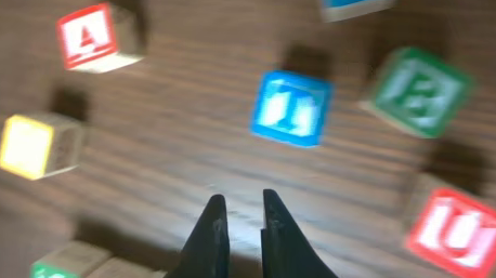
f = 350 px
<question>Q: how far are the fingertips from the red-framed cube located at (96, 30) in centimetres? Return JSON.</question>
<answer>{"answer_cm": 13.5}</answer>
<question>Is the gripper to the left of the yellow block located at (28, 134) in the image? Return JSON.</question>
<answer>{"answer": false}</answer>
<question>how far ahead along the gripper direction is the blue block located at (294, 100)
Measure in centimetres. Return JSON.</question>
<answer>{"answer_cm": 7.3}</answer>
